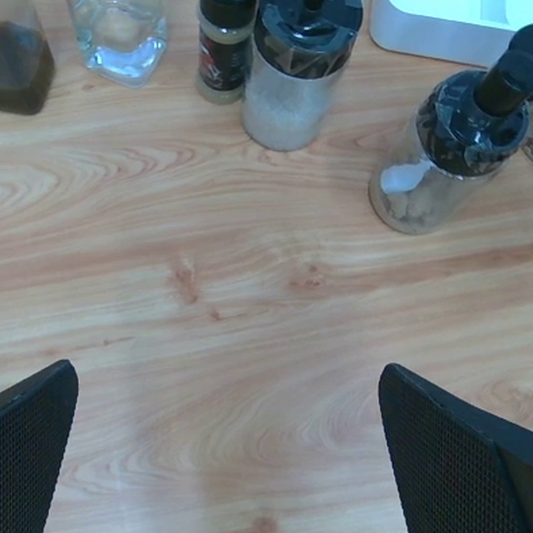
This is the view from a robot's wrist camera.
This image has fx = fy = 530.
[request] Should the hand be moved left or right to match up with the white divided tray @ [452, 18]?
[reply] right
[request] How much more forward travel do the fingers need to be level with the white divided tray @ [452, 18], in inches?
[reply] 13.1 inches
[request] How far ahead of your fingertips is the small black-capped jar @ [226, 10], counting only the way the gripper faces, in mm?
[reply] 259 millimetres
